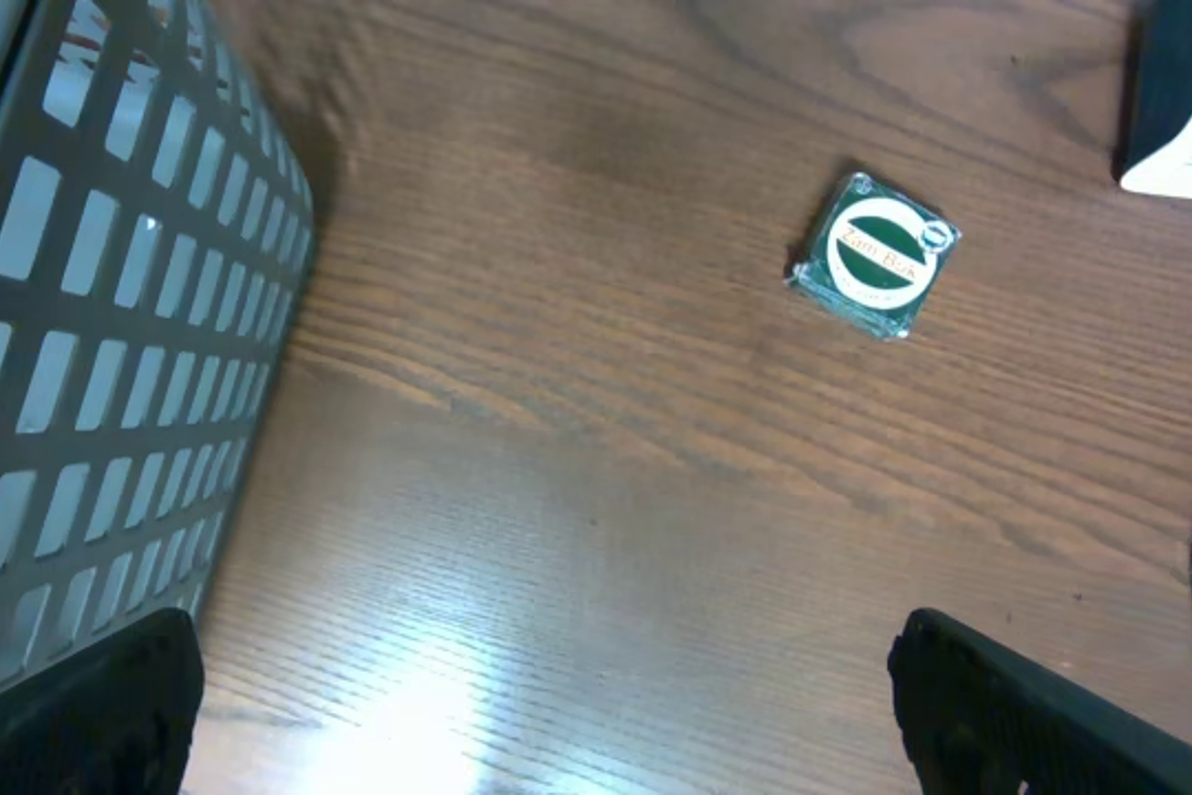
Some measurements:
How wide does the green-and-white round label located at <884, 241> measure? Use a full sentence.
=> Measured across, the green-and-white round label located at <884, 241> comes to 5.7 cm.
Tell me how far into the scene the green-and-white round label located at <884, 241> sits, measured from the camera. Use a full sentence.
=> The green-and-white round label located at <884, 241> has a depth from the camera of 35.7 cm.
